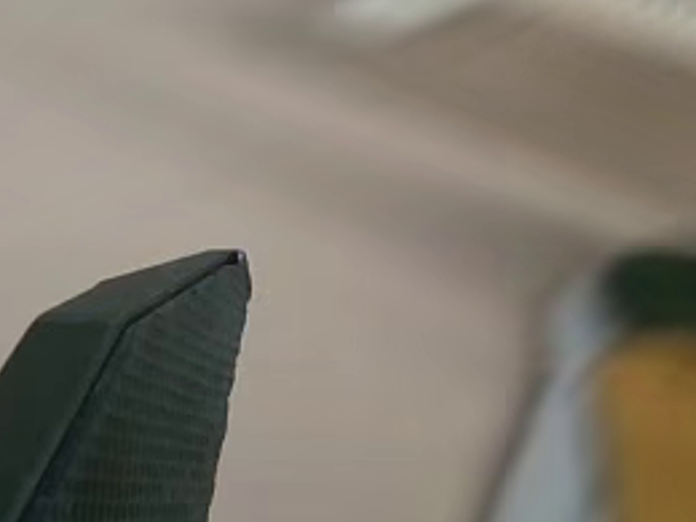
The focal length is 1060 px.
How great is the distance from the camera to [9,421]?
72 mm

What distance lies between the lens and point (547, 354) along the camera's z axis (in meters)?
0.31

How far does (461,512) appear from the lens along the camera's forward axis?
26.0cm

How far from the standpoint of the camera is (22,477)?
0.07m

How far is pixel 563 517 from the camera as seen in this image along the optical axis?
24.5 cm

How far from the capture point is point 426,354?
1.015 ft
